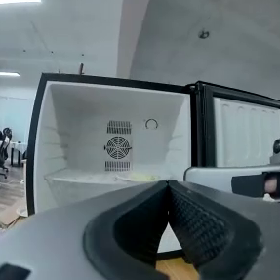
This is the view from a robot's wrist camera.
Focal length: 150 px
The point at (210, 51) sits 2.9 m from the camera.
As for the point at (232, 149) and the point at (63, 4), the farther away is the point at (63, 4).
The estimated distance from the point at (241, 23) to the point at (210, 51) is 1.0 m.
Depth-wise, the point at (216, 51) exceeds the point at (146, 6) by 1.9 m.
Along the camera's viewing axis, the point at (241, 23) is 1.9 m out.
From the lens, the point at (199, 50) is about 2.9 m away.
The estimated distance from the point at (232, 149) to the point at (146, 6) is 1.3 m.
